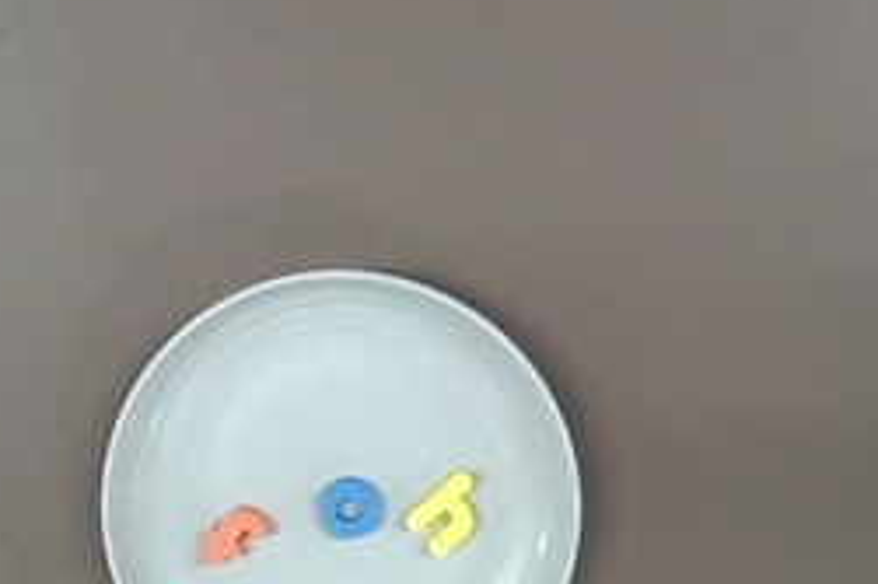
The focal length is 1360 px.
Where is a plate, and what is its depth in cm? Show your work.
Location: (341, 466)
Endpoints: (103, 508), (578, 508)
Size in the image = 578 − 103 = 475 px
Real size ≈ 19.9 cm
Depth = focal length × real size ÷ size in the image = 1360 × 19.9 ÷ 475 = 57.0 cm
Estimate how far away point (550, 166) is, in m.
0.579
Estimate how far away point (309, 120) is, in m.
0.581
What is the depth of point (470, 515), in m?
0.576
